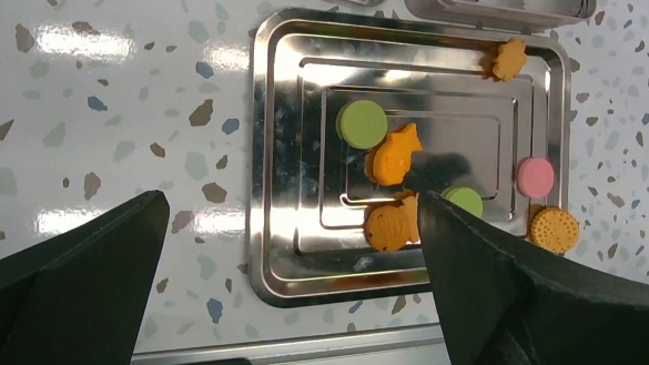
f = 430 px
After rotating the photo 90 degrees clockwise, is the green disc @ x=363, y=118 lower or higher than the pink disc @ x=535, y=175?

higher

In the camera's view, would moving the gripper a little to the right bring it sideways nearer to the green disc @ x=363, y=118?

yes

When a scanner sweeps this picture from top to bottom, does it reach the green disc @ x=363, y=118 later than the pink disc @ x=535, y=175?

no

